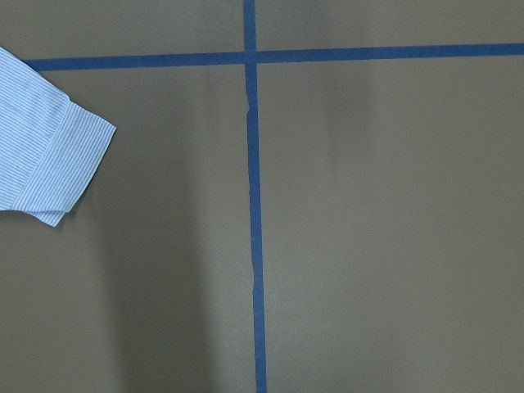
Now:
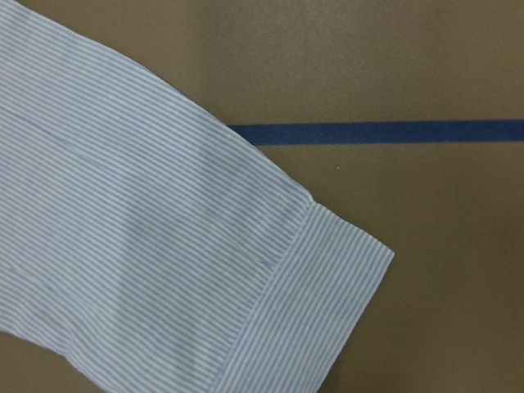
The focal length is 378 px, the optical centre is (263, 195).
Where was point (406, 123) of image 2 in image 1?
[117, 58]
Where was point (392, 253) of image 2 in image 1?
[115, 127]
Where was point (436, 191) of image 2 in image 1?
[134, 95]
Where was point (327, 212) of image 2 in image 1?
[76, 106]
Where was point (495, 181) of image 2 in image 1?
[164, 88]
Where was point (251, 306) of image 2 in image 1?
[40, 157]
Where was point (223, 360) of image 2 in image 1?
[24, 184]
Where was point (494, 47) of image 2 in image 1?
[161, 16]
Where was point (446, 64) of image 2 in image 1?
[137, 25]
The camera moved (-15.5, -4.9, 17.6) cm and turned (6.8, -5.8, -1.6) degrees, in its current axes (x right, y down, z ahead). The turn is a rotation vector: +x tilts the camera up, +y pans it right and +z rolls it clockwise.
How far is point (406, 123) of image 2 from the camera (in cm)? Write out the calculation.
In image 1: (117, 58)
Lens distortion: small
Without the rotation = (117, 58) rotated by (-6.8, 5.8, 1.6) degrees = (167, 107)
Disparity in x = 167 - 406 = -239 px
Pixels from centre = 167 - 263 = -96 px
Depth = (focal length * move right - pixels from centre * move ahead) / disparity = (378 * (-15.5) - (-96) * 17.6) / (-239) = (-5859 - (-1689.6)) / (-239) = -4169.4 / (-239) = 17.4 cm
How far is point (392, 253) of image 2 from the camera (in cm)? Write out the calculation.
In image 1: (115, 127)
Lens distortion: small
Without the rotation = (115, 127) rotated by (-6.8, 5.8, 1.6) degrees = (161, 171)
Disparity in x = 161 - 392 = -231 px
Pixels from centre = 161 - 263 = -102 px
Depth = (focal length * move right - pixels from centre * move ahead) / disparity = (378 * (-15.5) - (-102) * 17.6) / (-231) = (-5859 - (-1795.2)) / (-231) = -4063.8 / (-231) = 17.6 cm
